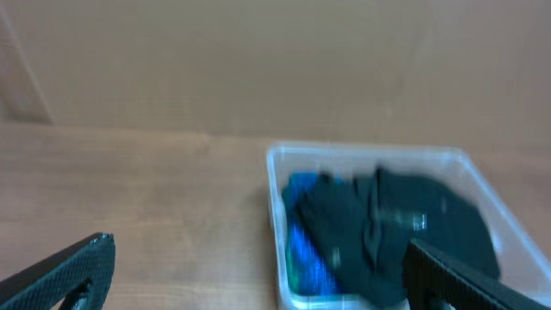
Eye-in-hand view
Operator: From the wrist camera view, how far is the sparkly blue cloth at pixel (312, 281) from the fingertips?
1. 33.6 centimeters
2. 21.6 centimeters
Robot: 1
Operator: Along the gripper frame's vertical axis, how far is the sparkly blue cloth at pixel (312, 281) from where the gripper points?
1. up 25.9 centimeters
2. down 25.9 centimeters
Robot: 2
